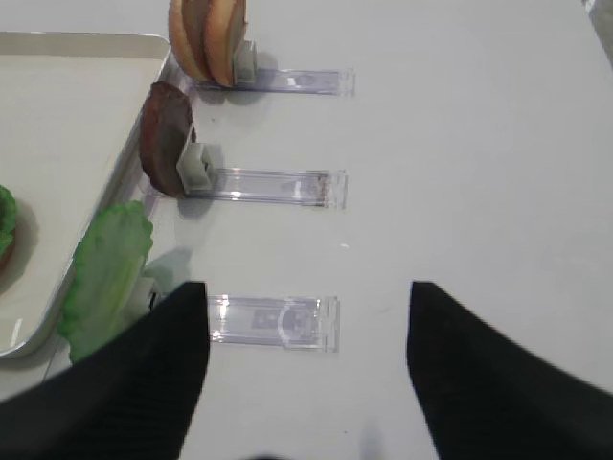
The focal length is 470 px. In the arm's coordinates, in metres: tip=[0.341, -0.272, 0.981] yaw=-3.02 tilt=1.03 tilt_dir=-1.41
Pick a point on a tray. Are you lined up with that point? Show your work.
Tray: at (57, 172)
Where the gripper would land if lowered vertically: below the picture
Offset right in the picture ≈ -0.240 m
Offset up in the picture ≈ 0.238 m
Picture right, in the arm's axes = (cos(yaw), sin(yaw)) = (cos(-3.02), sin(-3.02)) = (-0.993, -0.121)
Picture up, in the arm's axes = (-sin(yaw), cos(yaw)) = (0.121, -0.993)
Move = offset right × picture right + offset up × picture up = -0.240 × (-0.993, -0.121) + 0.238 × (0.121, -0.993) = (0.267, -0.207) m
Goal = tip + move = (0.341, -0.272) + (0.267, -0.207) = (0.608, -0.479) m
Length of the move = √(0.267² + (-0.207)²) = 0.338 m
Lined up (within 0.02 m)? 0.338 ≥ 0.02, so no
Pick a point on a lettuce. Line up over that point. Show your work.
Lettuce: at (107, 273)
Where the gripper would land if lowered vertically: below the picture
Offset right in the picture ≈ -0.127 m
Offset up in the picture ≈ 0.089 m
Picture right, in the arm's axes = (cos(yaw), sin(yaw)) = (cos(-3.02), sin(-3.02)) = (-0.993, -0.121)
Picture up, in the arm's axes = (-sin(yaw), cos(yaw)) = (0.121, -0.993)
Move = offset right × picture right + offset up × picture up = -0.127 × (-0.993, -0.121) + 0.089 × (0.121, -0.993) = (0.137, -0.073) m
Goal = tip + move = (0.341, -0.272) + (0.137, -0.073) = (0.478, -0.345) m
Length of the move = √(0.137² + (-0.073)²) = 0.155 m
Lined up before the move (within 0.02 m)? 0.155 ≥ 0.02, so no
